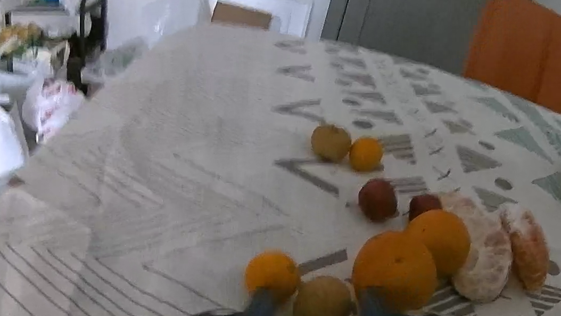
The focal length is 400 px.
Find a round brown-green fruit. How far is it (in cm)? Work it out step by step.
Location: (322, 308)
Opposite edges: (295, 299), (350, 313)
Size in pixels = √((350 - 295)² + (313 - 299)²) = 57 px
True size ≈ 2.5 cm
Distance = focal length · true size / size in pixels = 400 · 2.5 / 57 = 17.5 cm
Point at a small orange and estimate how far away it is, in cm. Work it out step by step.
Location: (393, 263)
Opposite edges: (358, 252), (435, 289)
Size in pixels = √((435 - 358)² + (289 - 252)²) = 85 px
True size ≈ 4.1 cm
Distance = focal length · true size / size in pixels = 400 · 4.1 / 85 = 19.3 cm
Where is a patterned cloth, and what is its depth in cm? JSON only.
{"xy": [189, 169], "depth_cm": 23.6}
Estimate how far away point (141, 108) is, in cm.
27.8
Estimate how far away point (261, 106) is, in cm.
31.8
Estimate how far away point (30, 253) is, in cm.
16.0
